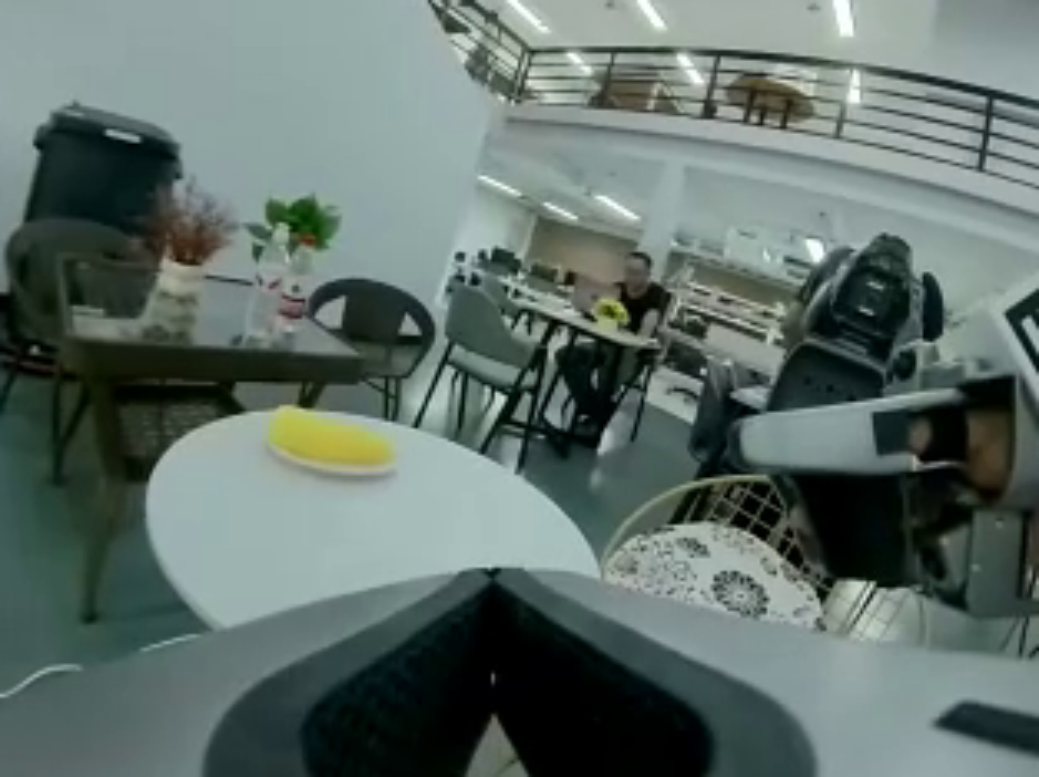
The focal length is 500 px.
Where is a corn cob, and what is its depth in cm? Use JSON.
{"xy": [336, 436], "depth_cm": 60.0}
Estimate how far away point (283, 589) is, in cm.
37.0
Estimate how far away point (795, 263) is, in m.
4.181
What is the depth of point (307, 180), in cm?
286.6
